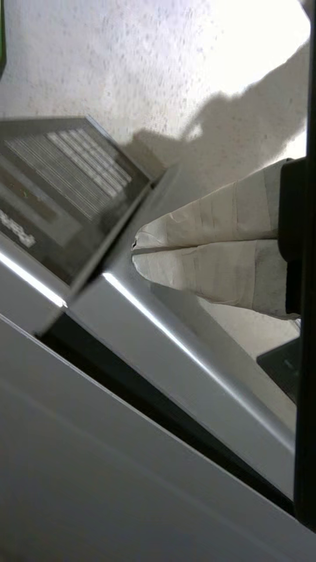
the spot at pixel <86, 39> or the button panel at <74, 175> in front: button panel at <74, 175>
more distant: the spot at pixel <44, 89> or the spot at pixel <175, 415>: spot at pixel <44, 89>
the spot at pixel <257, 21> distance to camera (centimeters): 27.6
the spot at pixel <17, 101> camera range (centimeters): 33.1
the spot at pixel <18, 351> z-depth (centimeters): 13.6
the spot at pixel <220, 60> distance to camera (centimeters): 29.4
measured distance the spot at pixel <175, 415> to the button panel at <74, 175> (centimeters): 15.6
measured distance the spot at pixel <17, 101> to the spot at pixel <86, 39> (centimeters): 10.6
